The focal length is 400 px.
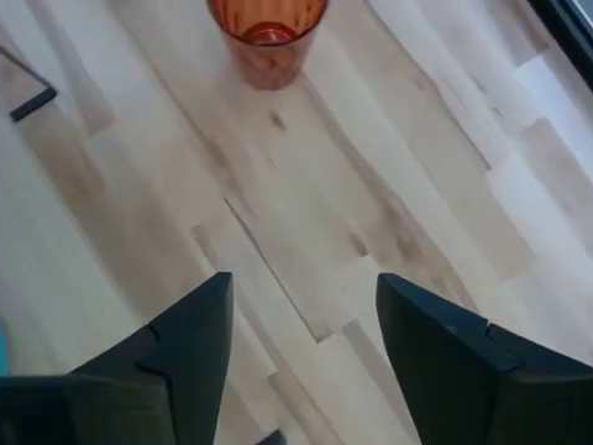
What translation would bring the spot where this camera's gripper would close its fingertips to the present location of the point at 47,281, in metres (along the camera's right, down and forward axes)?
(-0.156, 0.016, 0.125)

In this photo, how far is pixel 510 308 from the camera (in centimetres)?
39.4

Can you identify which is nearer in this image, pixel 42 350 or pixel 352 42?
pixel 42 350

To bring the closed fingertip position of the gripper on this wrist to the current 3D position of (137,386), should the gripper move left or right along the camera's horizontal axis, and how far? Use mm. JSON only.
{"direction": "left", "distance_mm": 23}

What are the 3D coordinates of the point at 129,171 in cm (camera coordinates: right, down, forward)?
(-16.4, -5.0, 38.6)

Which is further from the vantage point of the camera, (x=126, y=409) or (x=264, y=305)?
(x=264, y=305)

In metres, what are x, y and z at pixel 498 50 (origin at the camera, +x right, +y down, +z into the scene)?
(0.203, -0.173, 0.410)

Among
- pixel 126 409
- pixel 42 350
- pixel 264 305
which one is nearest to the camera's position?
pixel 126 409

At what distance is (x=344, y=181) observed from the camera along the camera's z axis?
1.295 ft

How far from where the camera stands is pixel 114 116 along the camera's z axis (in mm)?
389

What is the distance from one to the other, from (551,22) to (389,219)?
10.14 inches

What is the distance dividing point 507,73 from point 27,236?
0.44m

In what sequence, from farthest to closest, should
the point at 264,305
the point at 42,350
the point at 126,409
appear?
1. the point at 264,305
2. the point at 42,350
3. the point at 126,409

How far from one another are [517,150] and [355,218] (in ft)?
0.57

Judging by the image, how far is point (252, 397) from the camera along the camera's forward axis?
37.7 centimetres

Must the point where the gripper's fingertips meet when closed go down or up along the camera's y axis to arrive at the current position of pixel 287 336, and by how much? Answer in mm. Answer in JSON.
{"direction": "down", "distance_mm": 90}

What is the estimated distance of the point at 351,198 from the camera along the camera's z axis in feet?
1.29

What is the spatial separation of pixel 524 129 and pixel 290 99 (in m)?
0.23

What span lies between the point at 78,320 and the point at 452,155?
35.3 centimetres

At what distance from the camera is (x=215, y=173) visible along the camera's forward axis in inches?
15.33

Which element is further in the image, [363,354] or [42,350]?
[363,354]

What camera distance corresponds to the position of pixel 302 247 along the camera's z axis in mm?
389

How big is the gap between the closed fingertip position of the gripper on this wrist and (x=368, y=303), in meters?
0.29

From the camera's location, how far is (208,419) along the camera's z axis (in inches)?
3.09

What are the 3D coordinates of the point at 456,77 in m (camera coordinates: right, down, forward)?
(0.159, -0.145, 0.407)

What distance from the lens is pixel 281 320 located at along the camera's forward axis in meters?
0.38

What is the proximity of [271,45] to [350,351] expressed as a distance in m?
0.28
